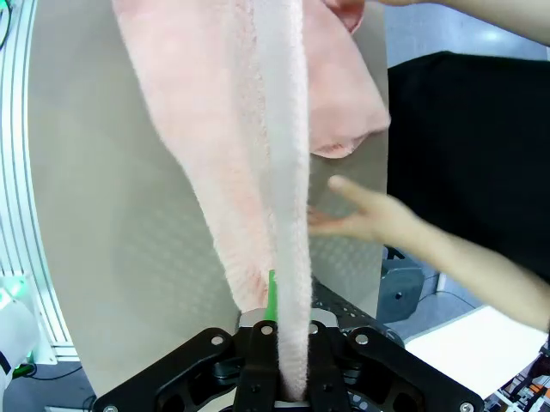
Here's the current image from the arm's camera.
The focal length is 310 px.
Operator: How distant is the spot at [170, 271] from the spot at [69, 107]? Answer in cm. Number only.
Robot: 30.0
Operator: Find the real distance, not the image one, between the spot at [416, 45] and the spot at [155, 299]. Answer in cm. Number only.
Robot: 175.9
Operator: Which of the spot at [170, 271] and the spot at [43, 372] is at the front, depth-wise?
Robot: spot at [170, 271]
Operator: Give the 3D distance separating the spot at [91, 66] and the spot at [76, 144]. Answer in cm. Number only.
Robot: 11.8
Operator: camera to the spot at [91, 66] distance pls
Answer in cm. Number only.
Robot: 36.3
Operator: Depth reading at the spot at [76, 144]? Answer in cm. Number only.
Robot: 38.3
